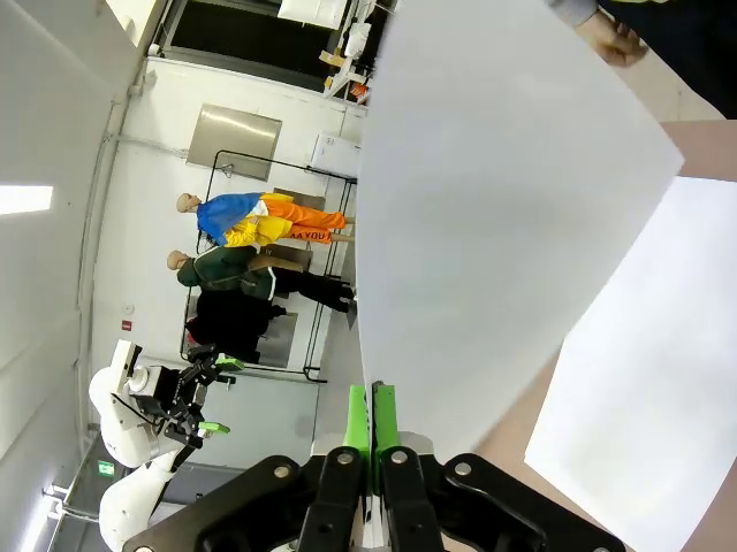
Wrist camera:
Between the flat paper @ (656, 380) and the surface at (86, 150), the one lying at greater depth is the surface at (86, 150).
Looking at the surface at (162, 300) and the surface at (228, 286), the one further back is the surface at (162, 300).
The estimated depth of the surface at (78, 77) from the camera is 2.27 meters.
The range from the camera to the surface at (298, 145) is 3.99 meters.
